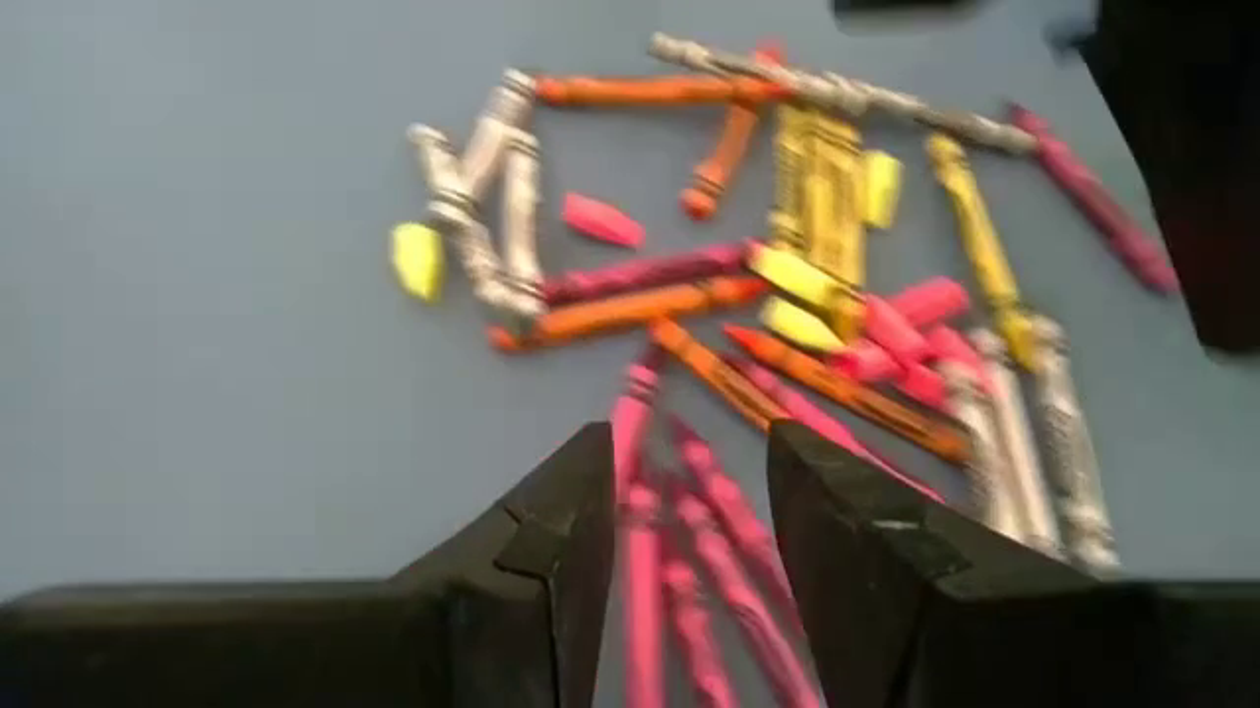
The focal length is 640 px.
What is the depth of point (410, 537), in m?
0.180
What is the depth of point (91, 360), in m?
0.196
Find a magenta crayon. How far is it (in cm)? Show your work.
Position in the image: (711, 262)
Edge pixels: (541, 293), (745, 255)
Apparent size = √((745 - 541)² + (293 - 255)²) = 208 px
Real size ≈ 6.9 cm
Depth = focal length · real size / apparent size = 640 · 6.9 / 208 = 21.2 cm
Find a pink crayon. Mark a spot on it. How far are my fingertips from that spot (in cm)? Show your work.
Where the fingertips would meet: pixel (688, 461), depth ≈ 10.9 cm
Pink crayon: pixel (1073, 177), depth ≈ 23.7 cm
Forward = object depth - fingertip depth = 23.7 - 10.9 = 12.8 cm
Right of the fingertips ≈ 15.7 cm
Down from the fingertips ≈ -8.3 cm
Straight-line distance = √(forward² + right² + down²) = √(12.8² + 15.7² + (-8.3)²) = 21.9 cm
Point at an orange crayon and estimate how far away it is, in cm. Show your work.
Position in the image: (926, 431)
Edge pixels: (725, 330), (968, 452)
Apparent size = √((968 - 725)² + (452 - 330)²) = 272 px
Real size ≈ 8.2 cm
Depth = focal length · real size / apparent size = 640 · 8.2 / 272 = 19.3 cm
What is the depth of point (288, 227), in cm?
21.8
